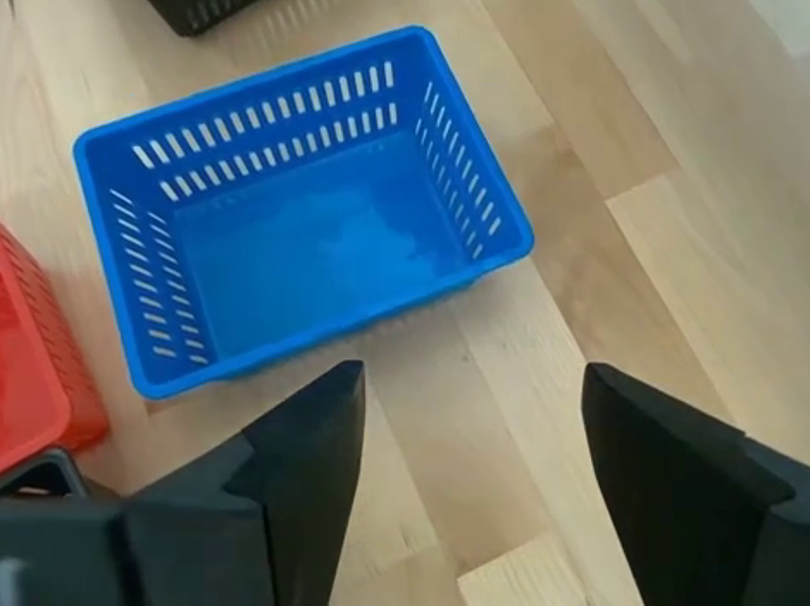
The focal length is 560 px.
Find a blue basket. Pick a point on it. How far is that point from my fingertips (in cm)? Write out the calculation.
Where the fingertips would meet: pixel (478, 393), depth ≈ 10.9 cm
Blue basket: pixel (304, 204), depth ≈ 27.3 cm
Ahead = object depth − fingertip depth = 27.3 − 10.9 = 16.4 cm
Right of the fingertips ≈ -6.9 cm
Down from the fingertips ≈ -6.4 cm
Distance = √(ahead² + right² + down²) = √(16.4² + (-6.9)² + (-6.4)²) = 18.9 cm
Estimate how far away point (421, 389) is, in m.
0.25
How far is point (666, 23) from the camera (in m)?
0.31
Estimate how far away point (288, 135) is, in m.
0.26
